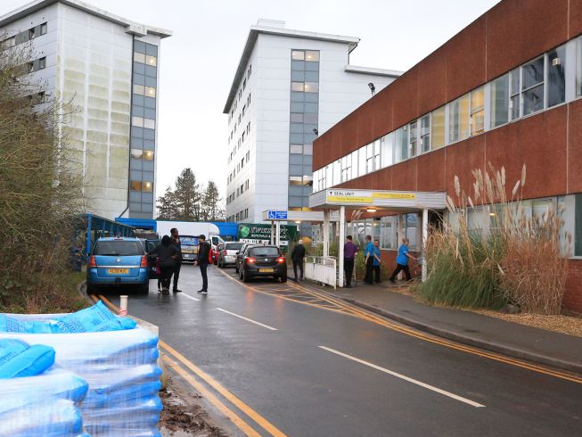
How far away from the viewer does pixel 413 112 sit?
25.2m

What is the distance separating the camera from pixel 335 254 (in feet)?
96.6

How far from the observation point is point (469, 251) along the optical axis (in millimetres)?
14728

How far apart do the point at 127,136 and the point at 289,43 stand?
1981 cm

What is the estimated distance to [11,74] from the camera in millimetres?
21385

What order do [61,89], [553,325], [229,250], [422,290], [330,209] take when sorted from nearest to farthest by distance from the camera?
[553,325], [422,290], [330,209], [229,250], [61,89]

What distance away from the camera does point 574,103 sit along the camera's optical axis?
49.5ft

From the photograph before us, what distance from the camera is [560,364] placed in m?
9.28

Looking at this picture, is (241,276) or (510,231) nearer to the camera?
(510,231)

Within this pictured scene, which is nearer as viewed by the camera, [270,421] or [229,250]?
[270,421]

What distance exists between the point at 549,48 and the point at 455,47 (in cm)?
571

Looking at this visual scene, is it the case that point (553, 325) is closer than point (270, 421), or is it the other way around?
point (270, 421)

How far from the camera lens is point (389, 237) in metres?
27.6

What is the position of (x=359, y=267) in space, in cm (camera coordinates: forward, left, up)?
(2472, -275, -200)

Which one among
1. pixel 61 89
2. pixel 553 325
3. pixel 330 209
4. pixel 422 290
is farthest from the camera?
pixel 61 89

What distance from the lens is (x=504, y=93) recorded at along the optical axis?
1858 centimetres

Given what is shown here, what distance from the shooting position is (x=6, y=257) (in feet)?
36.7

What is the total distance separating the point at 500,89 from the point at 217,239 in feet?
96.6

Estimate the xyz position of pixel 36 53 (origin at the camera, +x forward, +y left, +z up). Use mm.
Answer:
(52537, 23012, 14863)

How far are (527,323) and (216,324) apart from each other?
258 inches

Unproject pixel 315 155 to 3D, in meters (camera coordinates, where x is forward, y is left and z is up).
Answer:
(41.80, -1.69, 4.35)

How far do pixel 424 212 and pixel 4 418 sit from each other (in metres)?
19.4

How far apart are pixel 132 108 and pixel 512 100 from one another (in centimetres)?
4856
